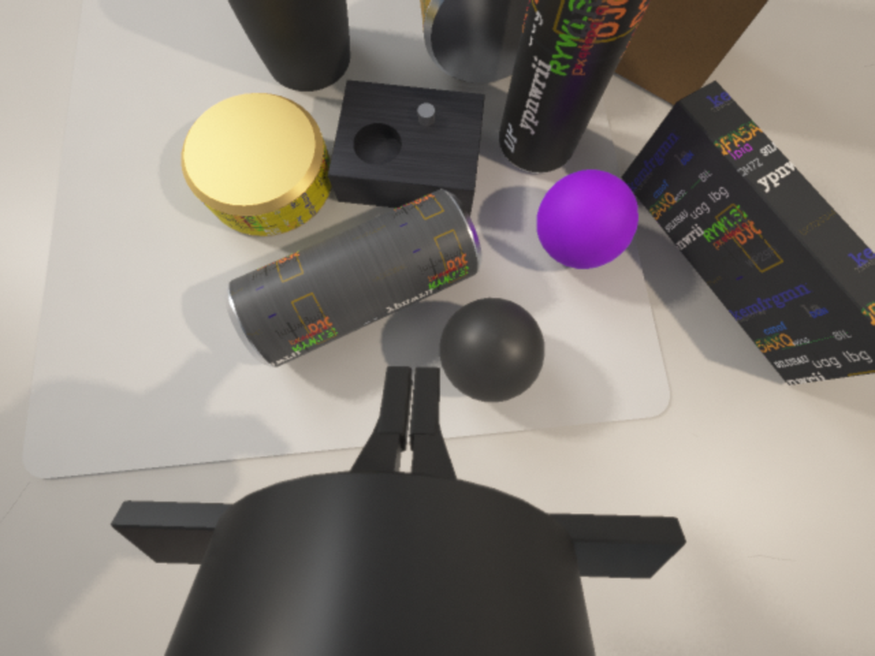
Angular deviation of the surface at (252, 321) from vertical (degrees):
71
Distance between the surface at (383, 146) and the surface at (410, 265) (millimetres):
98
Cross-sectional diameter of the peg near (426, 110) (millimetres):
10
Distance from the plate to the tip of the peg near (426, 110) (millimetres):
8
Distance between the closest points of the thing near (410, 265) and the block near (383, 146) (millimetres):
4
